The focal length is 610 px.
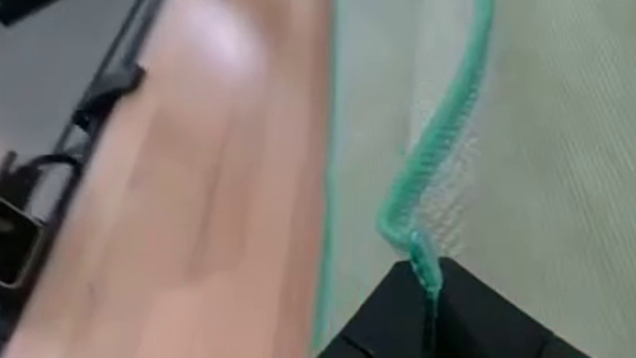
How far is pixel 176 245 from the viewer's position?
0.293m

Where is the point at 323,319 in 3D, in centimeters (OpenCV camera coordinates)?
(0.2, 5.1, 21.9)

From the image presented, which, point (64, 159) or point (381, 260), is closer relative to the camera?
point (381, 260)

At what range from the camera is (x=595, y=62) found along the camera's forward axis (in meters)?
0.231

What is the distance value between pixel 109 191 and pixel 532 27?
24.8cm

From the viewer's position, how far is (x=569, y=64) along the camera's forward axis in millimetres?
238

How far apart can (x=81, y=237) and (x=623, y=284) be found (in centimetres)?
27.7

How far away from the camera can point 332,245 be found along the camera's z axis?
0.241m

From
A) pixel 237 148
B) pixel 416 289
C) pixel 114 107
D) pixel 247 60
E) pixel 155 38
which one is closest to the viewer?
pixel 416 289

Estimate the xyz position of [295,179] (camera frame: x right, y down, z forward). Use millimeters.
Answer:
(-10, 1, 279)

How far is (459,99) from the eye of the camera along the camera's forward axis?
0.834ft

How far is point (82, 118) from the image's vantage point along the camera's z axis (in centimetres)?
44.5

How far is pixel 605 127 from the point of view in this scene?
0.684 feet

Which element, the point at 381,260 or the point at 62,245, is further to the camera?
the point at 62,245

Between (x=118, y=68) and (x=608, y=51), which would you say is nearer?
(x=608, y=51)

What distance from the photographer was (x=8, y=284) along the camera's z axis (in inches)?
12.54

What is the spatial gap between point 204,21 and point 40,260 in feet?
0.681

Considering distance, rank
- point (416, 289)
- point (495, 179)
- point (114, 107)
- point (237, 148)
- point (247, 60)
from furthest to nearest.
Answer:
point (114, 107)
point (247, 60)
point (237, 148)
point (495, 179)
point (416, 289)

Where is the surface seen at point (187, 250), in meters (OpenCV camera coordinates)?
(-0.060, 0.033, 0.286)

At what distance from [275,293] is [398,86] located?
0.113 metres

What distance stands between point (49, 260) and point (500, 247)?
0.833ft

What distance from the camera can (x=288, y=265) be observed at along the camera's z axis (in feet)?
0.807

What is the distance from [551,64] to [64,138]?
1.125 ft
